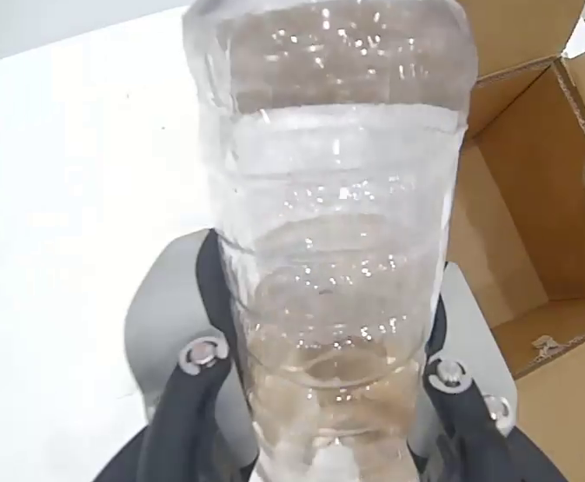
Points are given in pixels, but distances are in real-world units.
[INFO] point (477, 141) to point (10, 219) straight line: 0.536 m
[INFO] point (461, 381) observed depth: 0.085 m
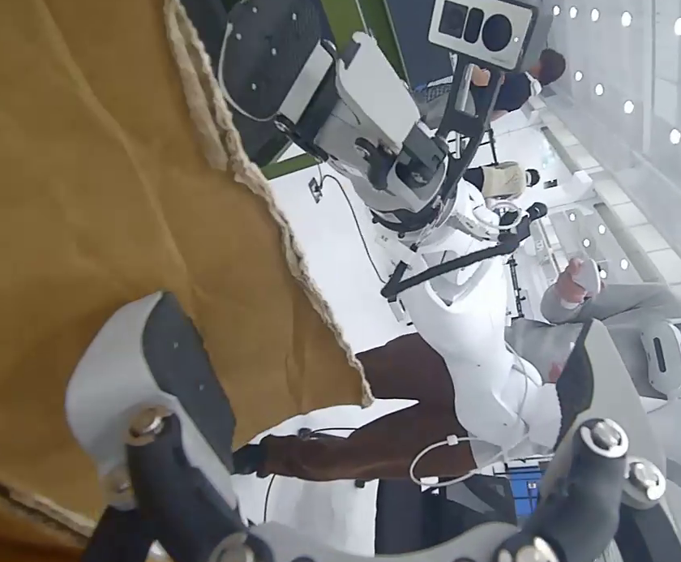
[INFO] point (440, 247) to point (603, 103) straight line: 7.062 m
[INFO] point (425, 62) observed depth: 1.091 m
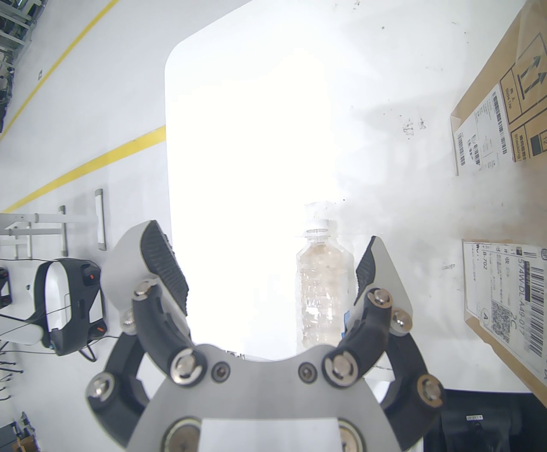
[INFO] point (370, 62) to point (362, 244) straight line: 0.233 m
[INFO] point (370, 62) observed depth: 0.248 m
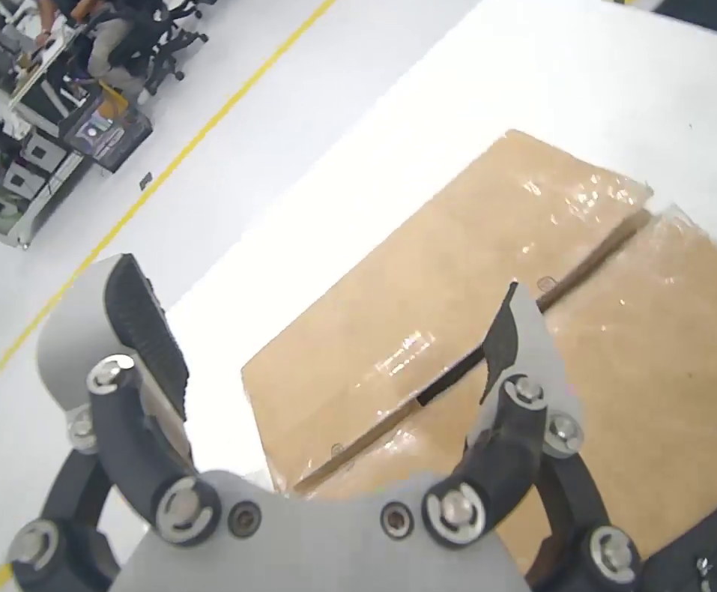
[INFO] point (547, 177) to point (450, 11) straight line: 1.683 m
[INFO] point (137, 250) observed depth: 1.923 m
